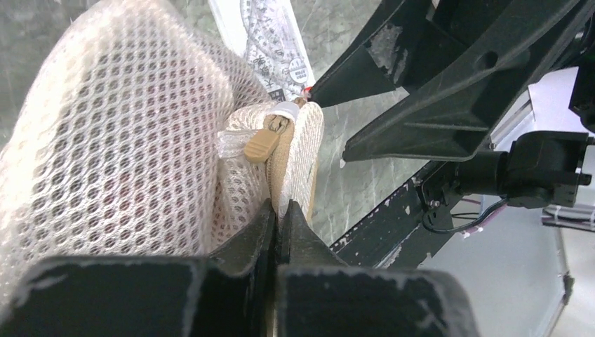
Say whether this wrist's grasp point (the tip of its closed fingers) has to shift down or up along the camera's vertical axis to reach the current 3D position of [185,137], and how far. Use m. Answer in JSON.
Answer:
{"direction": "up", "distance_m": 0.031}

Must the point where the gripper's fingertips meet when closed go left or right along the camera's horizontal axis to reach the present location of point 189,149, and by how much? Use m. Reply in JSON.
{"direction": "left", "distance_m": 0.037}

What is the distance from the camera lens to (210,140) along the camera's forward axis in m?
0.129

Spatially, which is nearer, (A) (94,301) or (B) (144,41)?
(A) (94,301)

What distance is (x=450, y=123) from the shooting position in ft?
0.539

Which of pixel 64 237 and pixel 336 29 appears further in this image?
pixel 336 29

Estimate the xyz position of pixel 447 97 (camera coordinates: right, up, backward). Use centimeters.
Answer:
(7.6, 3.7, -15.2)

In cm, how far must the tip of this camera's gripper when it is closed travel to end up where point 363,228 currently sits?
23.3

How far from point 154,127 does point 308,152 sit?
7.1 cm

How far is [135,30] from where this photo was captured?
0.383ft

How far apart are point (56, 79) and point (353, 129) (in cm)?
29.1

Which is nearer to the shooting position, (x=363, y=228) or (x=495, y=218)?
(x=363, y=228)

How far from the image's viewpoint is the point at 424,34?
0.195m

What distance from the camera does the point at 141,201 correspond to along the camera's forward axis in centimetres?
10.8

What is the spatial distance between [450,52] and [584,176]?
25.9 centimetres

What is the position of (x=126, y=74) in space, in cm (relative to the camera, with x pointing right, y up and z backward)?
(-6.4, 3.6, -11.3)

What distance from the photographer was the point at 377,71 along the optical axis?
0.206 meters

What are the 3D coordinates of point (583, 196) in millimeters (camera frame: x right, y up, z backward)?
(318, -29, -333)

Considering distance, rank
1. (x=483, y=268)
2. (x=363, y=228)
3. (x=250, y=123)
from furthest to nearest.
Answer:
(x=483, y=268)
(x=363, y=228)
(x=250, y=123)

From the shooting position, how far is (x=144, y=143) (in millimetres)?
113

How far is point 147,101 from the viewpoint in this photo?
117mm

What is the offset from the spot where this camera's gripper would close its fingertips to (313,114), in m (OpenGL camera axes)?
(0.015, 0.046, -0.007)

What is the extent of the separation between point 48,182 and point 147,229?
0.034m

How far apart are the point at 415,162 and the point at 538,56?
28.4 centimetres

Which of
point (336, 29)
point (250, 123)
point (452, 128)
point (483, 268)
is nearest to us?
point (250, 123)

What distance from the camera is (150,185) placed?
11.1cm

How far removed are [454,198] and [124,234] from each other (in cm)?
45.4
